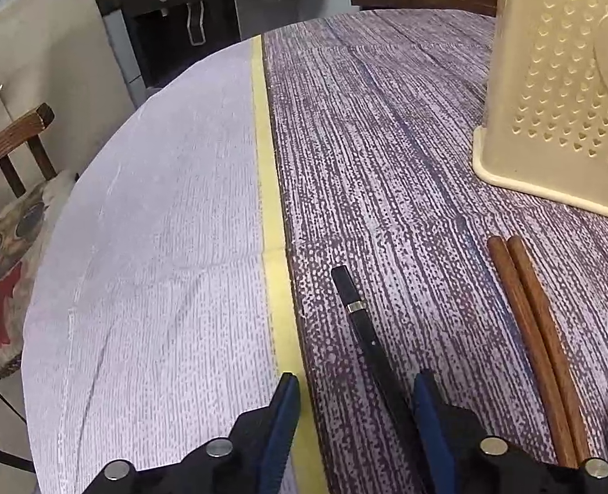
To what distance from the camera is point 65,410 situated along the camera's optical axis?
0.13 meters

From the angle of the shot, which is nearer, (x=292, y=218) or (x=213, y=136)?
(x=292, y=218)

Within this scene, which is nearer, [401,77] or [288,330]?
[288,330]

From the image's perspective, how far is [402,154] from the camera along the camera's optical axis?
0.663 ft

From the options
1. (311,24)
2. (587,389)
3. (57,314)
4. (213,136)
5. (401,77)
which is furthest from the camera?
(311,24)

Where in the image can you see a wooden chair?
[0, 224]

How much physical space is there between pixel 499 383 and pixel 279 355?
0.09m

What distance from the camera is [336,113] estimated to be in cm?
24.3

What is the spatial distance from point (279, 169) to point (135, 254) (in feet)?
0.31

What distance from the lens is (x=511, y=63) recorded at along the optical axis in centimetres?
12.5

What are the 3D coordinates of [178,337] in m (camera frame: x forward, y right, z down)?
(0.146, -0.056, 0.038)

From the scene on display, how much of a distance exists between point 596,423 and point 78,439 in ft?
0.72

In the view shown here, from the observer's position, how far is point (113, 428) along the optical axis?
0.402 ft

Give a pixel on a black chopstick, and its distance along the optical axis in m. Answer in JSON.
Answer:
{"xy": [373, 353], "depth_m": 0.127}

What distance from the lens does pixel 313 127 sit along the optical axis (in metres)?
0.23

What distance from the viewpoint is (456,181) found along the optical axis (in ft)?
0.60

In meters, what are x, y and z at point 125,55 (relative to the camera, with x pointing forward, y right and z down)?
(0.722, -0.460, -0.486)

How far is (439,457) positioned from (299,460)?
0.181ft

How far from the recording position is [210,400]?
0.413 ft
